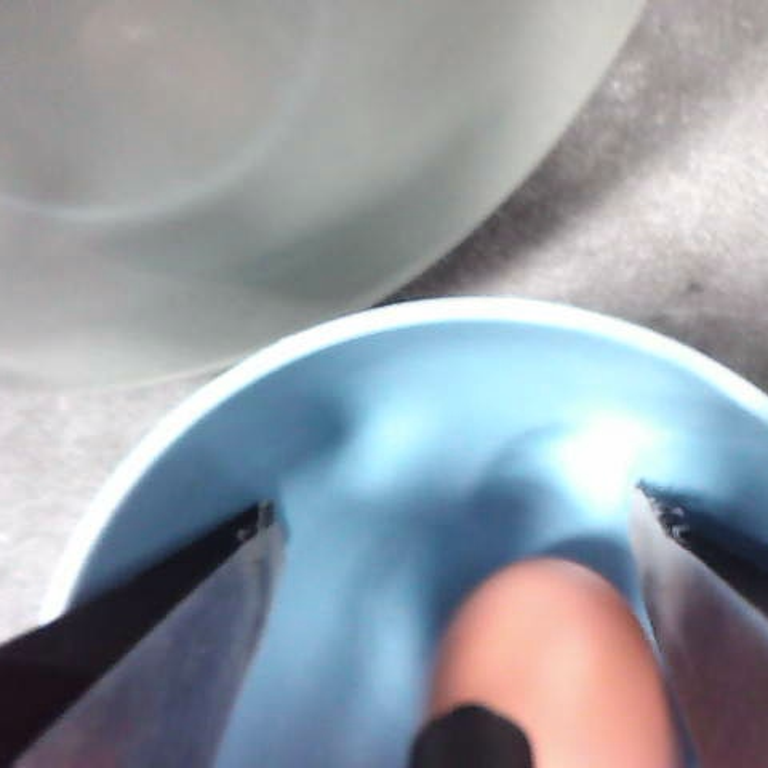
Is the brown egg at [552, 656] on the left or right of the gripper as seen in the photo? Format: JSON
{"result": "right"}
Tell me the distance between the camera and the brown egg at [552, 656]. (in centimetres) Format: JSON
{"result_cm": 11.0}
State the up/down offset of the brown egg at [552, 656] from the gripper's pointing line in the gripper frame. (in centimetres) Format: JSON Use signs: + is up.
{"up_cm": -0.6}
